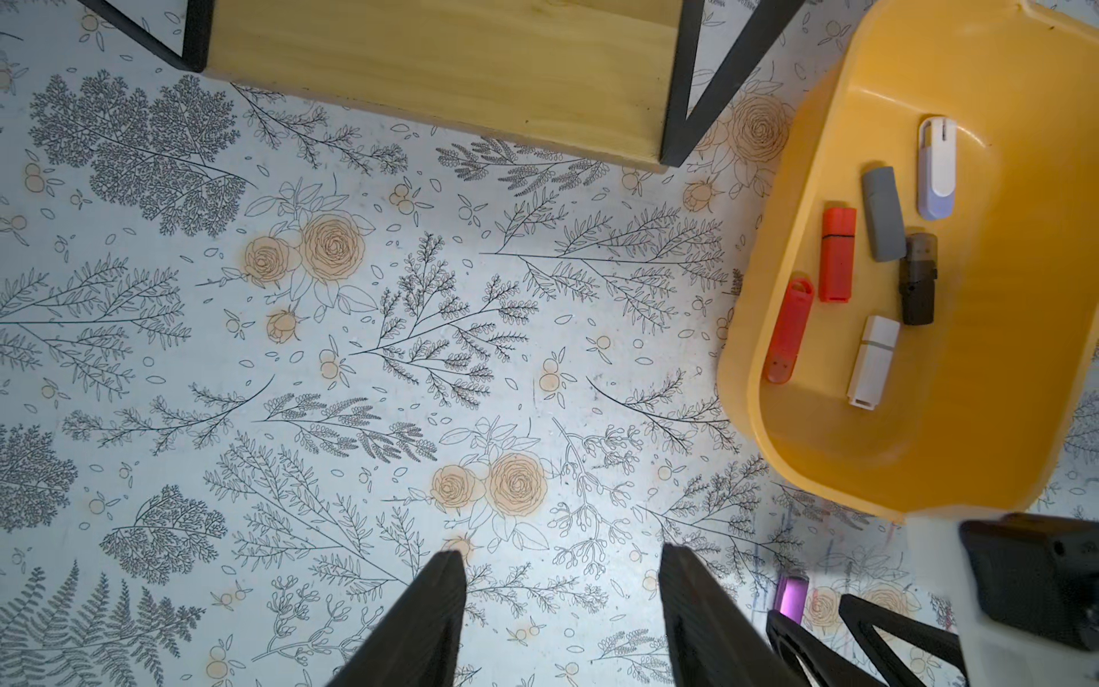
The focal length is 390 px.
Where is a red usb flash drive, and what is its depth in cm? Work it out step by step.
Location: (787, 335)
Edges: (774, 383), (804, 277)
Size in pixels = √((804 - 774)² + (383 - 277)²) = 110 px
True size ≈ 6.6 cm
Distance from the camera = focal length · true size / size in pixels = 390 · 6.6 / 110 = 23.4 cm
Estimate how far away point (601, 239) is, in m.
0.243
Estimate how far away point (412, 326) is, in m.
0.240
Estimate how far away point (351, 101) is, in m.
0.227
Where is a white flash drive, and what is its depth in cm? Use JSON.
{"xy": [879, 335], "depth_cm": 24.4}
